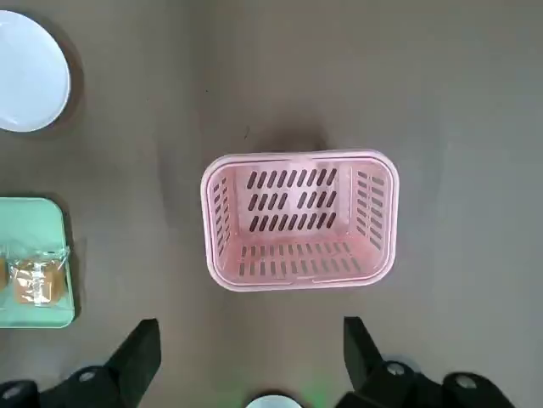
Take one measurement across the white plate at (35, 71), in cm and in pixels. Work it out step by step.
Real span ~ 16.8 cm
Edges: (35, 22), (35, 129)
Apparent span = 129 - 22 = 107 px
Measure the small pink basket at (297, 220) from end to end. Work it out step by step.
Real span ~ 27.3 cm
Edges: (204, 224), (396, 217)
Apparent span = sqrt((396 - 204)**2 + (224 - 217)**2) = 192 px
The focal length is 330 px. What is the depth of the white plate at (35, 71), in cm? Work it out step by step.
Distance from the camera = focal length * real span / apparent span = 330 * 16.8 / 107 = 51.8 cm
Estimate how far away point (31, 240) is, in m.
0.618
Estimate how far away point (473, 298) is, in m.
0.666
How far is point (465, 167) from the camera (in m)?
0.602
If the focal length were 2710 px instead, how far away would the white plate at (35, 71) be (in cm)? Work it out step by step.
Distance from the camera = focal length * real span / apparent span = 2710 * 16.8 / 107 = 425.5 cm
